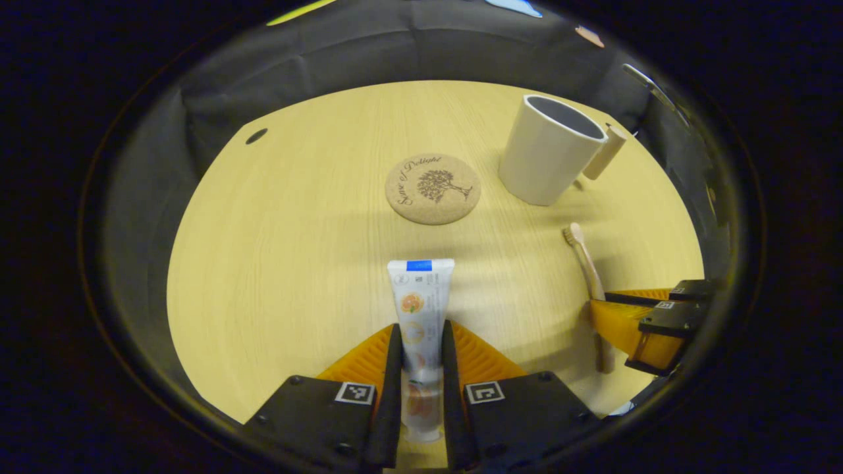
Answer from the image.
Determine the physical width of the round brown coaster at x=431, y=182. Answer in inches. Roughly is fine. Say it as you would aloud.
Four inches
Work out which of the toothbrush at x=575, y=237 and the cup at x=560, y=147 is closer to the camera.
The cup
